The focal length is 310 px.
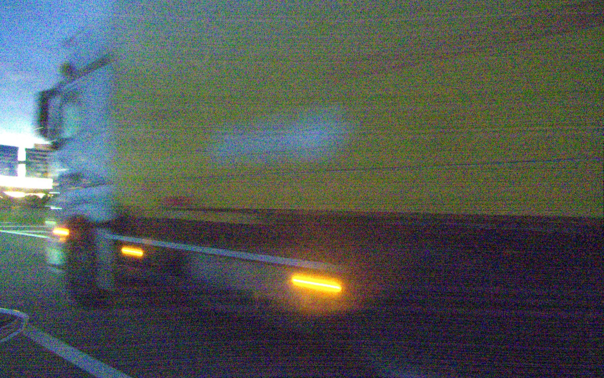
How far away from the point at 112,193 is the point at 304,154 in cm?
290

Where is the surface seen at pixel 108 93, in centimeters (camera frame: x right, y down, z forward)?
(-295, -147, 469)

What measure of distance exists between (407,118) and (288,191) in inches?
40.5

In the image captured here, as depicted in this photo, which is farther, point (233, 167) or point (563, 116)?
point (233, 167)

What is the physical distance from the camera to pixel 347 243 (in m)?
3.05

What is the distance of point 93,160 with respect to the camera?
4.22 m

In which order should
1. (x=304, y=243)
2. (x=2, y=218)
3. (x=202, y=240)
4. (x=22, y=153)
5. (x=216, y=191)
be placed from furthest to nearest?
(x=22, y=153), (x=2, y=218), (x=202, y=240), (x=304, y=243), (x=216, y=191)

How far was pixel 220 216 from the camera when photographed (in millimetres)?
2956

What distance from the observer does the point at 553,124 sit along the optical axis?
5.33 feet

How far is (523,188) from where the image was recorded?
170 cm

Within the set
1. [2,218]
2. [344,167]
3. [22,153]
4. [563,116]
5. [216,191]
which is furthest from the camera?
[22,153]

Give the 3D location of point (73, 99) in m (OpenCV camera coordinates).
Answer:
(-2.99, -1.20, 4.03)

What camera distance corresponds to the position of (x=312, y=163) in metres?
2.28

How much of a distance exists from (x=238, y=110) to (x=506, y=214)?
7.08 feet

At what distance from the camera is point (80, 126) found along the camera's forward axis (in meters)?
4.26

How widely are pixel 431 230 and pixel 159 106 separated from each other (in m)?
3.09

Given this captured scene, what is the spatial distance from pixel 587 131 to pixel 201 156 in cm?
284

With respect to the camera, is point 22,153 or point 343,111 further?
point 22,153

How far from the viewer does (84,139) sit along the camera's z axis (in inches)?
162

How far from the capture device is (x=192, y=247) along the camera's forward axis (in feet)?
10.1

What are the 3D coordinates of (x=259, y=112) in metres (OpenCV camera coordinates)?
(-0.37, -0.67, 2.63)

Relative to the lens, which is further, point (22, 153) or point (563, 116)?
point (22, 153)

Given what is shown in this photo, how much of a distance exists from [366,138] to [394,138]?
7.4 inches
